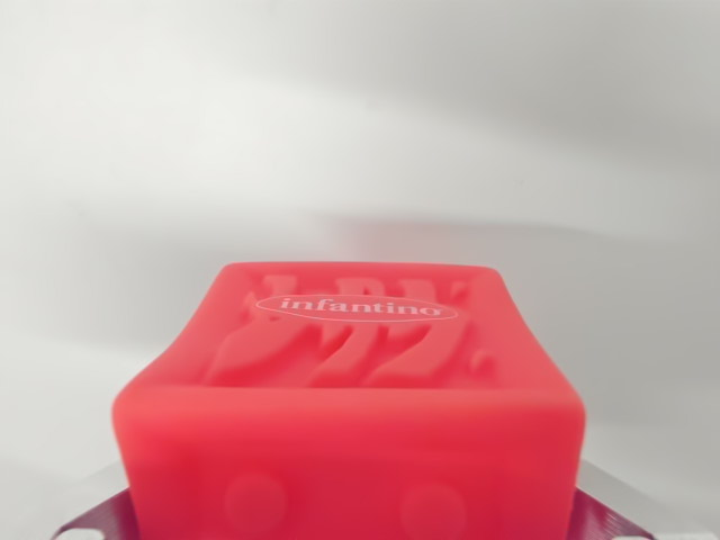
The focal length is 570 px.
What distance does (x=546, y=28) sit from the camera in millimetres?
140

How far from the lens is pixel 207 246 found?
0.513ft

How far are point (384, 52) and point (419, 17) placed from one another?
12 mm

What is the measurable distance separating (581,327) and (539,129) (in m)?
0.057

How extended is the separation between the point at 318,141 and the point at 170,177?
4.1cm

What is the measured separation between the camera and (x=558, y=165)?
0.490 ft

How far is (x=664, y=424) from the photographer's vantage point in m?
0.170

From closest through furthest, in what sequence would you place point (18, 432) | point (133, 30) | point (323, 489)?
point (323, 489) → point (133, 30) → point (18, 432)

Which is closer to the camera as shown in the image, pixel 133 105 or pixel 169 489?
pixel 169 489

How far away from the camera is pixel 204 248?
0.156 meters

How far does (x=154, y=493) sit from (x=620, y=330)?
133 mm

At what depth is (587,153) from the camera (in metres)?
0.148

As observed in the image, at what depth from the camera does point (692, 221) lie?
0.153 meters

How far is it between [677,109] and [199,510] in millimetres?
142

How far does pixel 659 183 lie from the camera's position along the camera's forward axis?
15.1 centimetres

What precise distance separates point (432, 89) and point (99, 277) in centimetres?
10.4

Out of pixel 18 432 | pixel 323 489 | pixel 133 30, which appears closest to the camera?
pixel 323 489

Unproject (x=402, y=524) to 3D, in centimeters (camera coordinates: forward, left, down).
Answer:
(7.5, -0.4, 3.3)

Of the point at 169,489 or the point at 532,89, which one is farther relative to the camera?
the point at 532,89

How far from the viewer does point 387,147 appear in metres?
0.149

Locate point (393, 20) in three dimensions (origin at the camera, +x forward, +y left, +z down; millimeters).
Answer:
(140, -6, -61)

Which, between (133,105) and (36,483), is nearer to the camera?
(133,105)

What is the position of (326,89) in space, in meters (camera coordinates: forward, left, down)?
(0.145, 0.011, -0.046)
